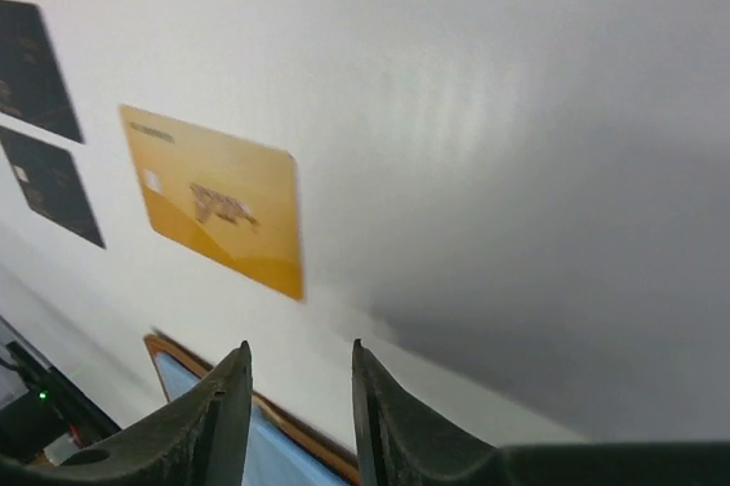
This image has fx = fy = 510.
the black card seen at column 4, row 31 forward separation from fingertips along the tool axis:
0.139 meters
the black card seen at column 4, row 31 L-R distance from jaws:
left 0.126 meters
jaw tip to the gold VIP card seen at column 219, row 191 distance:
0.064 meters
